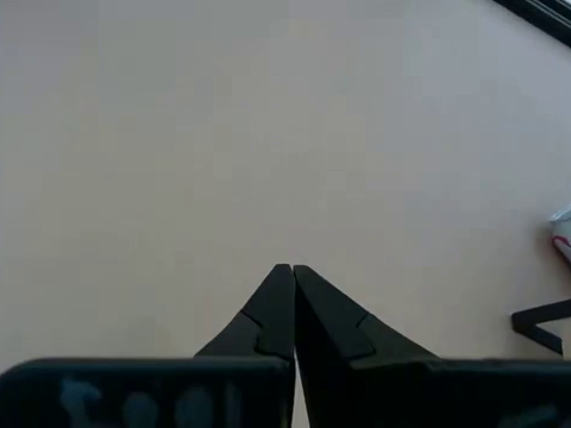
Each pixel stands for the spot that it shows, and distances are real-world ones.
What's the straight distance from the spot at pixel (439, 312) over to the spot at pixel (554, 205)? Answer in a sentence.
The spot at pixel (439, 312) and the spot at pixel (554, 205) sit about 19.0 cm from each other.
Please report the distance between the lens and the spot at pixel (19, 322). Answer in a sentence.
The distance between the camera and the spot at pixel (19, 322) comes out to 15.9 cm.
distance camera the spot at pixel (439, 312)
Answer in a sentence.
The depth of the spot at pixel (439, 312) is 25.7 cm.
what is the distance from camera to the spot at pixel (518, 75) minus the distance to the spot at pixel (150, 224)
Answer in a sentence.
With the spot at pixel (150, 224) set to zero depth, the spot at pixel (518, 75) sits at 24.5 cm.
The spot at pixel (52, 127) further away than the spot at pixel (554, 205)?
Nope.
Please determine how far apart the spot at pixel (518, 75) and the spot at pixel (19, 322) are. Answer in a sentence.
The distance separating the spot at pixel (518, 75) and the spot at pixel (19, 322) is roughly 51.3 cm.
